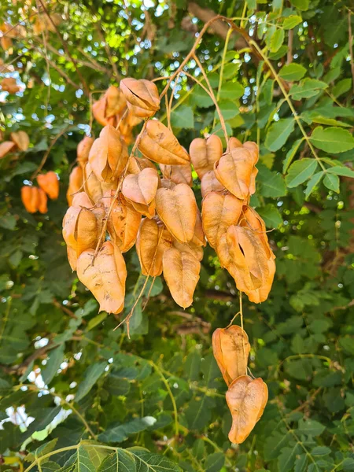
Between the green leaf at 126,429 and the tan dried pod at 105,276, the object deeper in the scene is the green leaf.
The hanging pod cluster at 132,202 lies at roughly 46.7 centimeters from the camera.
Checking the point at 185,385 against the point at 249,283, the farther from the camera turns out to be the point at 185,385.
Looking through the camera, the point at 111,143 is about 50.1 centimeters away.
